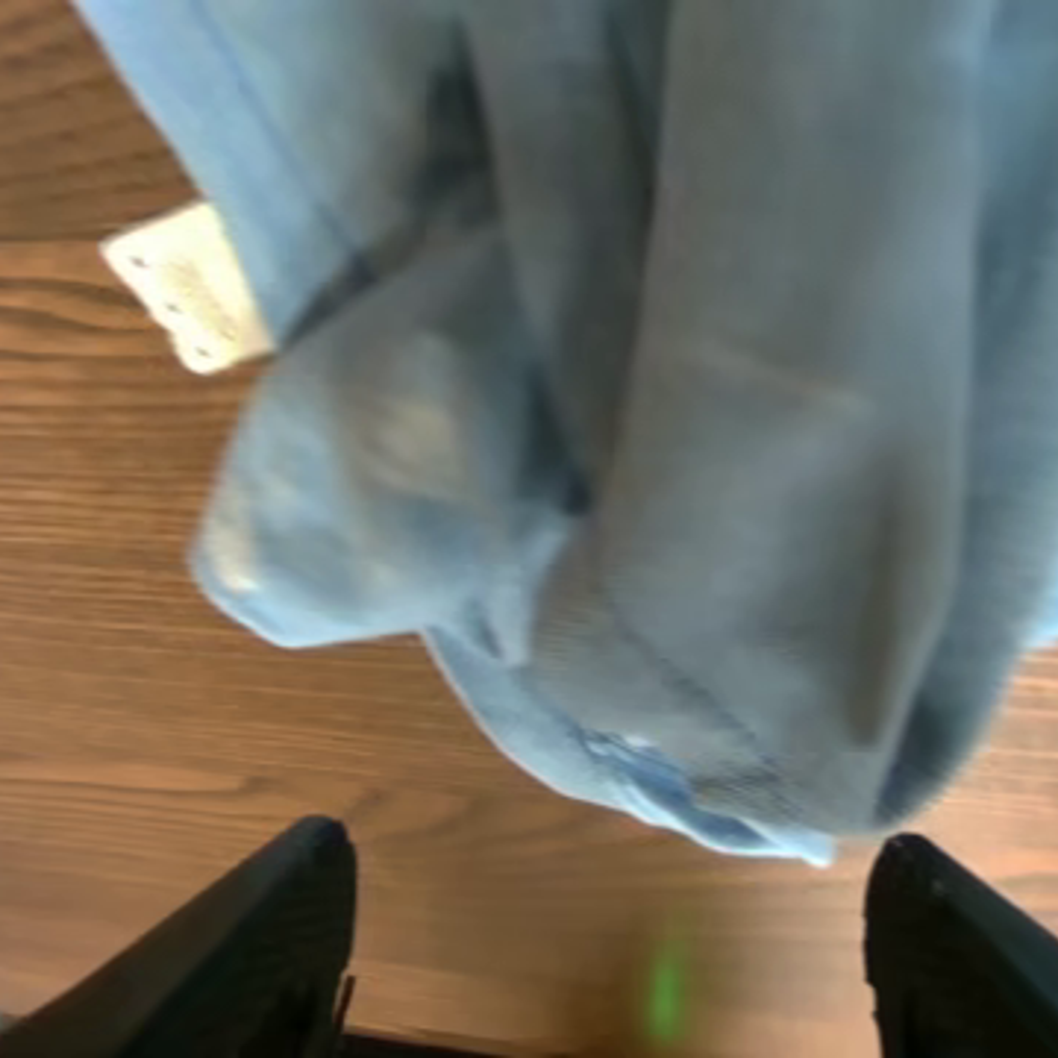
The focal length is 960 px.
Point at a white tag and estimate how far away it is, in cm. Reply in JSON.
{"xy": [174, 263], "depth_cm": 15.6}
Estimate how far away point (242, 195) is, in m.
0.14
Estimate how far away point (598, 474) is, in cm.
13.4
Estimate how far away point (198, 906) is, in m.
0.07
